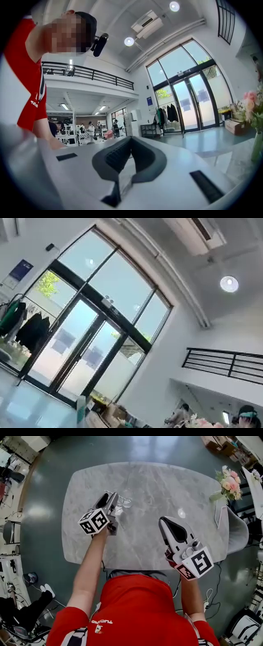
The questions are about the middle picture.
What's the camera depth reading for the spot at pixel (21,277) in m? Format: JSON
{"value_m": 2.15}
the depth at the spot at pixel (196,273) in m? Format: JSON
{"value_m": 4.95}
Which object, the spot at pixel (159,272) or the spot at pixel (71,266), has more distance to the camera? Format: JSON
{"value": "spot at pixel (159,272)"}
What is the depth value of the spot at pixel (145,248) in m? Format: JSON
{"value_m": 4.20}
Depth to the spot at pixel (192,397), please. (in m) Format: JSON
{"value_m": 4.96}
The spot at pixel (193,348) — depth in m? Format: JSON
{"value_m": 4.79}
